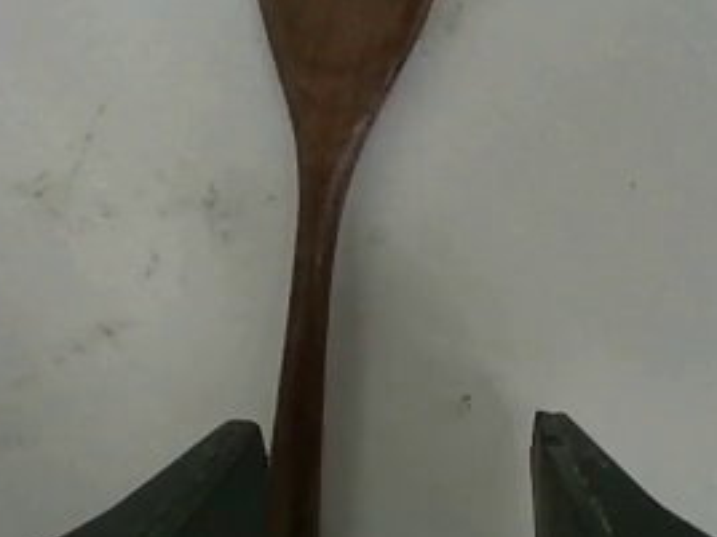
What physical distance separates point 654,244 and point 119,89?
0.319 ft

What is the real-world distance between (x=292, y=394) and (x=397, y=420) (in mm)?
18

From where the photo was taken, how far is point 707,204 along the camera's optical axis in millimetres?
160

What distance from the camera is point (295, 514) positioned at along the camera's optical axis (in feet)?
0.549

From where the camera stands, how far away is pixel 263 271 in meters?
0.181

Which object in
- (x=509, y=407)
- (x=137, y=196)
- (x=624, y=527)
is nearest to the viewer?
(x=624, y=527)

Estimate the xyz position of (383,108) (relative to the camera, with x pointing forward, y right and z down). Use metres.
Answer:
(0.176, 0.004, -0.026)

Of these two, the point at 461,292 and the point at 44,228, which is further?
the point at 44,228

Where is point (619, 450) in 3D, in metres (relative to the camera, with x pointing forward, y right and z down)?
(0.161, 0.040, 0.028)

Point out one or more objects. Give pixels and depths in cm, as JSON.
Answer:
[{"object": "brown wooden spoon", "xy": [303, 297], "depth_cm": 17.0}]

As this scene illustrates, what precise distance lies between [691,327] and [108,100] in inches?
4.26

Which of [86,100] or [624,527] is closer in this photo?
[624,527]

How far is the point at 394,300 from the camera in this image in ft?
0.569

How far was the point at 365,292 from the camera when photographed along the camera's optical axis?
0.574ft

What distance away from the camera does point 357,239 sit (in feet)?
0.577

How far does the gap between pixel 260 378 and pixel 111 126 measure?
53mm

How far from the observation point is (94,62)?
19.4 centimetres

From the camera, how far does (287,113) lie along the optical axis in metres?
0.182
